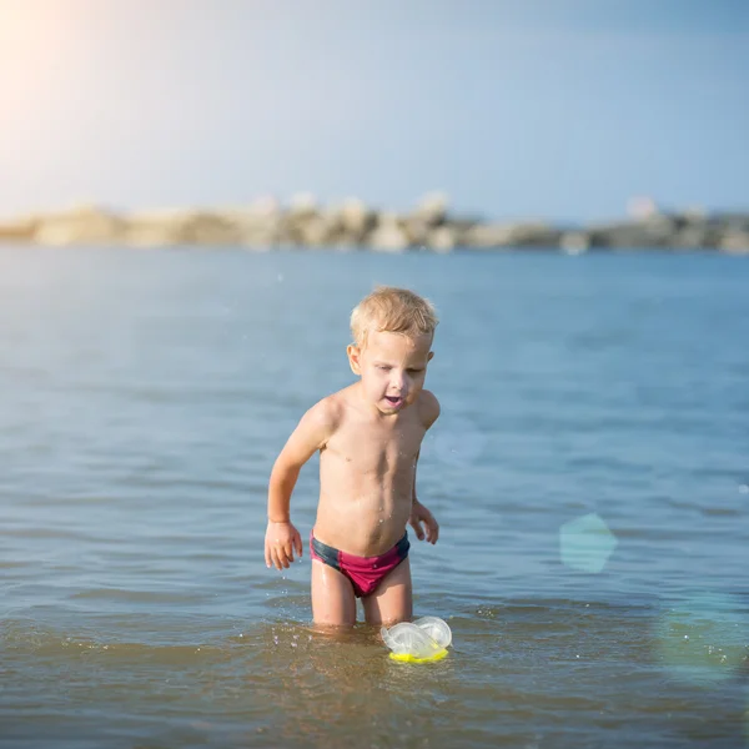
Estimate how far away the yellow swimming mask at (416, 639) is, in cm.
512.5
